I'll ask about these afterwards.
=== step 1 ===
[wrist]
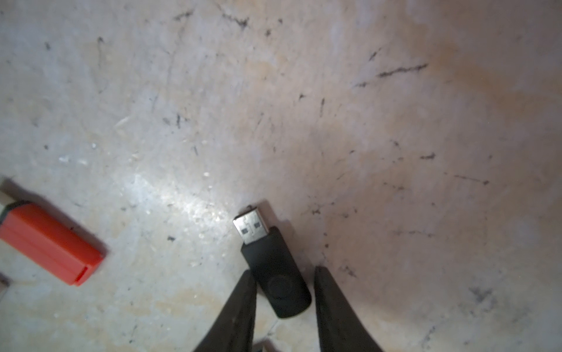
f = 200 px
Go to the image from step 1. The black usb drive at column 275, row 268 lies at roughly 0.088 meters from the camera.
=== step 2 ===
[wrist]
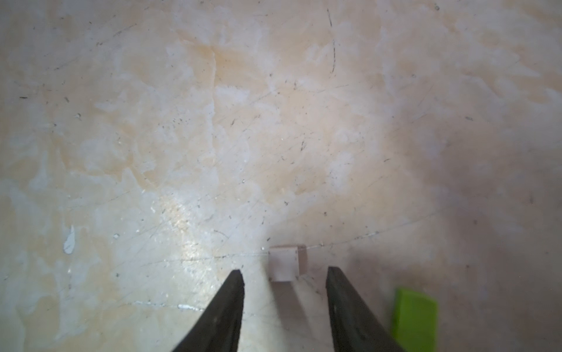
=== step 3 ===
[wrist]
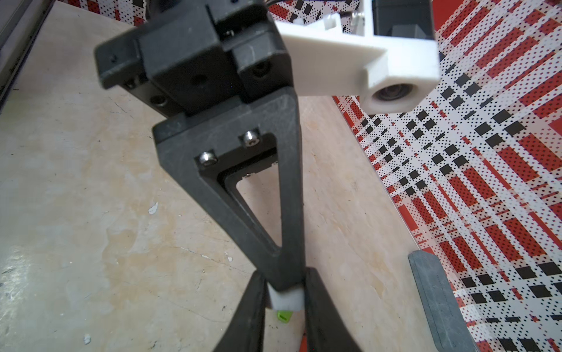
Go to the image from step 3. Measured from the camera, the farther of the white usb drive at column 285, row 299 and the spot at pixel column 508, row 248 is the spot at pixel column 508, row 248.
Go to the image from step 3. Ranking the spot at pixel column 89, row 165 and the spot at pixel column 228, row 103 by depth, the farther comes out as the spot at pixel column 89, row 165.
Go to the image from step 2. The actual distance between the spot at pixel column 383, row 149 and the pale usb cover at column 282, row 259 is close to 0.089 meters.
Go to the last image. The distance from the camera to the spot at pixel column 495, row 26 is 0.406 meters.
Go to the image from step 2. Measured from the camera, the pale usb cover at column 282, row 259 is 0.116 meters away.
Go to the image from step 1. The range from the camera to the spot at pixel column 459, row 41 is 0.074 meters.
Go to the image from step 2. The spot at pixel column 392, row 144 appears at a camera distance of 0.124 meters.
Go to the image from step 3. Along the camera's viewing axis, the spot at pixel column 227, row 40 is 0.072 meters out.
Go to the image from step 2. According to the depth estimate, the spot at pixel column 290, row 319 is 0.113 meters from the camera.
